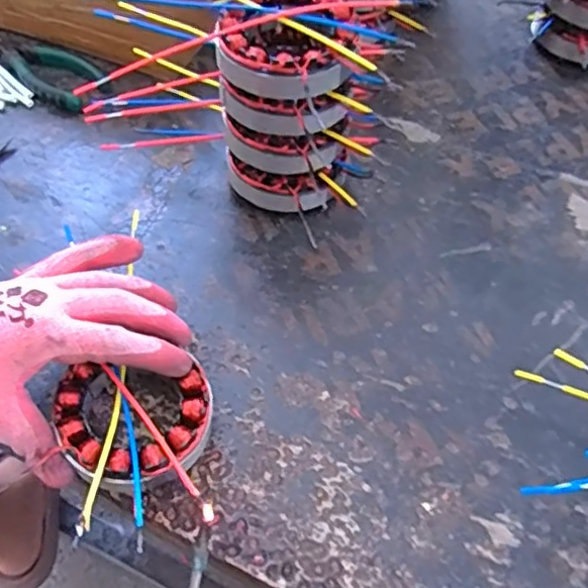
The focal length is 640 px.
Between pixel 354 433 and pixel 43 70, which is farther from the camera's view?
pixel 43 70

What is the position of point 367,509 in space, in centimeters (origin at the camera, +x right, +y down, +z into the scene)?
(3.8, 11.7, 35.5)

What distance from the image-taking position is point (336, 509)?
13.90 inches

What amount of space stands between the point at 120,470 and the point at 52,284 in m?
0.107

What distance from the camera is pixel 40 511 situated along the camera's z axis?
2.213ft

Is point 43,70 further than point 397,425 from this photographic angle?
Yes

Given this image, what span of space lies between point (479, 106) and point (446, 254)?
0.166 metres

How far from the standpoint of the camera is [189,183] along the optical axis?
48.1cm

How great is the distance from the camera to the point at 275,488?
35.7cm

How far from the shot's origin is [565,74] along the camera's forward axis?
57.9 cm

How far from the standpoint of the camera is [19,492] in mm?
647

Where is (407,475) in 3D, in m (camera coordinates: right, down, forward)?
(0.062, 0.101, 0.368)

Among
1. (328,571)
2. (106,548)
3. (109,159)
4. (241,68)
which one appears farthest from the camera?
(106,548)

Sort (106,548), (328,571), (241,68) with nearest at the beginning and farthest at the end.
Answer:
(328,571), (241,68), (106,548)

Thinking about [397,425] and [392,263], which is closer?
[397,425]

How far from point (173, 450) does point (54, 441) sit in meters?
0.064

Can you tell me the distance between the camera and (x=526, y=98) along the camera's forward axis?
1.845 feet

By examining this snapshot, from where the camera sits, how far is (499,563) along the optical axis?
34.5cm

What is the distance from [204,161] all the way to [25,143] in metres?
0.145

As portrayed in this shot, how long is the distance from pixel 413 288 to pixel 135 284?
0.615 feet

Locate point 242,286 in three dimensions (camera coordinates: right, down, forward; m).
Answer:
(-0.036, -0.005, 0.432)

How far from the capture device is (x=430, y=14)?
618mm
